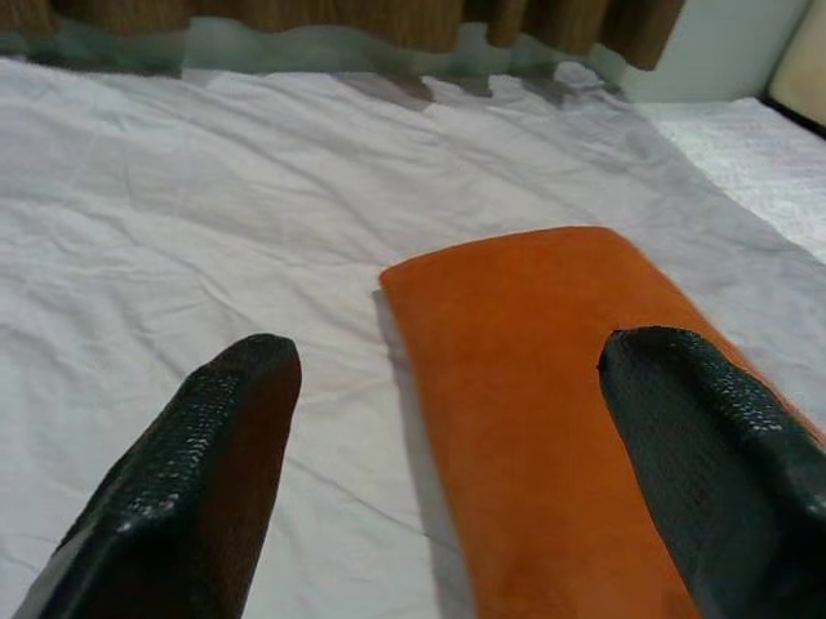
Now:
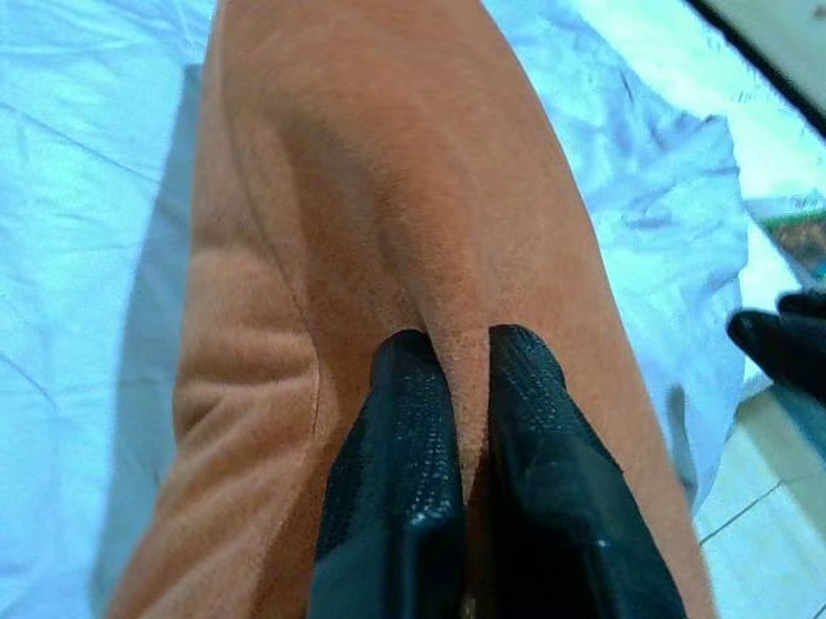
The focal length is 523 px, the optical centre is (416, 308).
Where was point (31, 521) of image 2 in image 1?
out of view
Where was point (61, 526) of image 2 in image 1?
out of view
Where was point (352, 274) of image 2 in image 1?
out of view
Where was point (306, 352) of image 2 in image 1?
out of view
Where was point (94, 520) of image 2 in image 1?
out of view
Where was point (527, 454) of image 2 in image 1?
on the gripper
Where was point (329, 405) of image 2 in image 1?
out of view
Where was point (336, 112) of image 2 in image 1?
out of view
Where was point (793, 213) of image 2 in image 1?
out of view
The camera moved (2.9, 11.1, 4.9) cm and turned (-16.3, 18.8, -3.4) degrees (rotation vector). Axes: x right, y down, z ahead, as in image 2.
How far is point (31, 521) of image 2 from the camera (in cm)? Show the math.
In image 1: out of view, so can't triangulate
Depth by eye ≈ 18.9 cm
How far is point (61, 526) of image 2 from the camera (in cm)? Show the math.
In image 1: out of view, so can't triangulate
Depth by eye ≈ 19.2 cm
